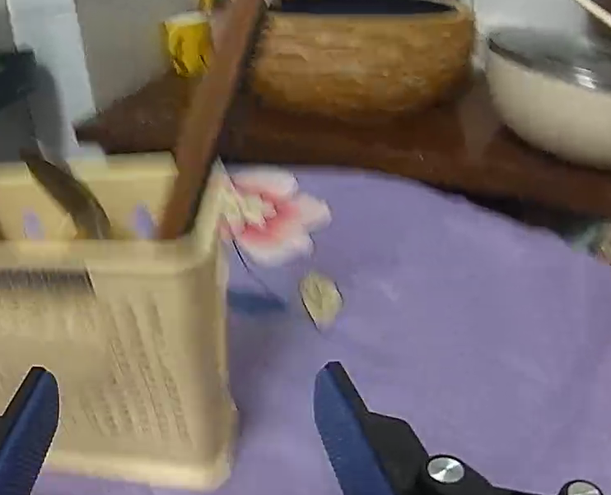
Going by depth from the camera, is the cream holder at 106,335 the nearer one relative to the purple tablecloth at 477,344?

Yes.

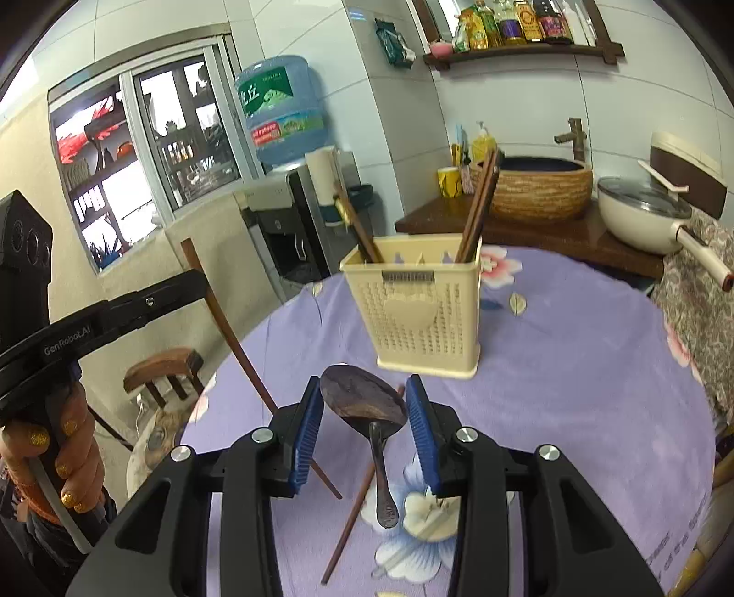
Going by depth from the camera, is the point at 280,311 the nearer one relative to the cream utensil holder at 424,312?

No.

